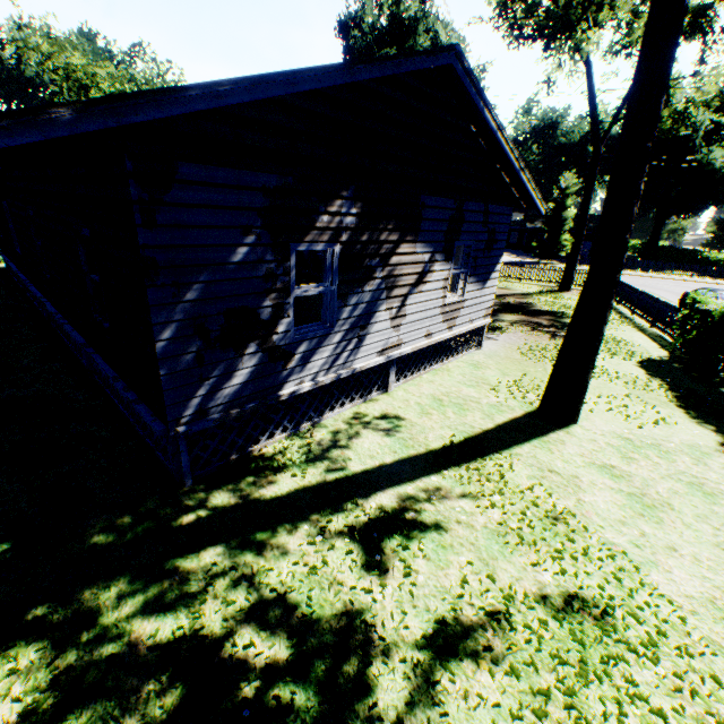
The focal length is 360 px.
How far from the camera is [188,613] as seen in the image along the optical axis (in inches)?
153

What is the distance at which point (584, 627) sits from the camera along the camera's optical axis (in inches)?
158

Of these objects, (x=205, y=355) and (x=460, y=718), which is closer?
(x=460, y=718)

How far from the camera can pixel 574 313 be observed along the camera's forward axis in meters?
7.67

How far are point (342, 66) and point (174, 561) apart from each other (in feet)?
21.4

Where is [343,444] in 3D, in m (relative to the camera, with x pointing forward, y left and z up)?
(6.89, 0.36, -1.56)

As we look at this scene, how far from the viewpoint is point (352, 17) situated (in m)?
49.9

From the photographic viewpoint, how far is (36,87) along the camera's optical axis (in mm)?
78625

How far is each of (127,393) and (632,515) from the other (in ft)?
27.4

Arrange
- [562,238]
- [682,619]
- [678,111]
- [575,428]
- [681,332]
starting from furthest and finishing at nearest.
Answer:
[562,238] > [678,111] > [681,332] > [575,428] > [682,619]

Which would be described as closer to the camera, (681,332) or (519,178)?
(519,178)

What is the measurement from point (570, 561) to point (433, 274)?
6.30 m

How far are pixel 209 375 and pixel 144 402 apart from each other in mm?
1331

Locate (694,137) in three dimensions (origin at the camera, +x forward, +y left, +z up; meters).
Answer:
(45.88, -42.08, 28.46)

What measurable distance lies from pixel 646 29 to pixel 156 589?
35.7 ft

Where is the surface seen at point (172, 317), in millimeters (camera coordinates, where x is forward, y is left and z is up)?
(4637, 2427, 572)

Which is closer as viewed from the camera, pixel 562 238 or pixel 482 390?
pixel 482 390

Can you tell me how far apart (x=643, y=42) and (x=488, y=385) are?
282 inches

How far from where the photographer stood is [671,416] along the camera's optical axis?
28.9ft

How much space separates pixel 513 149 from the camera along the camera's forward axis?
8.47m

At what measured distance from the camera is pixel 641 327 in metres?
16.7

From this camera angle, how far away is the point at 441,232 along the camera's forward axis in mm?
8469

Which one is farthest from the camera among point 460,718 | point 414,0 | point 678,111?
point 414,0
